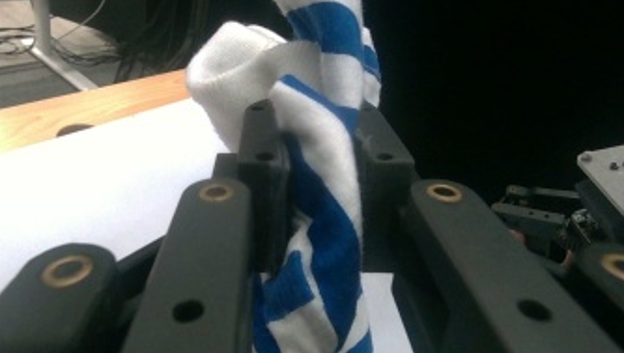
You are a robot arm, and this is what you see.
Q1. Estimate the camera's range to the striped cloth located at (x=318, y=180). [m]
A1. Roughly 0.088 m.

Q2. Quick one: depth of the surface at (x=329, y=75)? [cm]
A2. Roughly 9.8 cm.

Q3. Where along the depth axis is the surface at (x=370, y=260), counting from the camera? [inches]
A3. Roughly 3.8 in.

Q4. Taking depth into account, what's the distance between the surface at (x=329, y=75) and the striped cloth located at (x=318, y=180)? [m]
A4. Roughly 0.027 m.

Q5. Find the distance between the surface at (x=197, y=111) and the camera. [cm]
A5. Roughly 50.2 cm.

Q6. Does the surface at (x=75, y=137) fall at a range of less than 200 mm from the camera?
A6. Nope.

